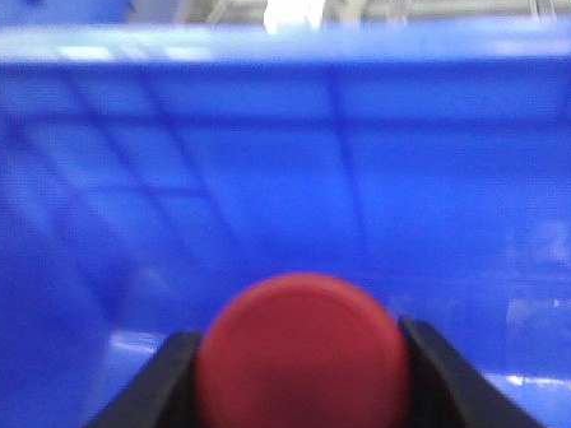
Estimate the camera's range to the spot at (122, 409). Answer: Estimated at 87mm.
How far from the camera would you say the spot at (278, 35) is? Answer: I'd say 187mm.
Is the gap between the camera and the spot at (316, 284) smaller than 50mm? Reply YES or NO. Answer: NO
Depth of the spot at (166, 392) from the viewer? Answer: Its depth is about 91mm.
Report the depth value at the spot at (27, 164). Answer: Its depth is about 243mm.
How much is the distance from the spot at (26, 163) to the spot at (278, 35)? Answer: They're about 117mm apart.
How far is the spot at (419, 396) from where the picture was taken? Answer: The camera is 98mm from the spot at (419, 396).
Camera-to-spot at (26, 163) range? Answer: The spot at (26, 163) sits about 242mm away.
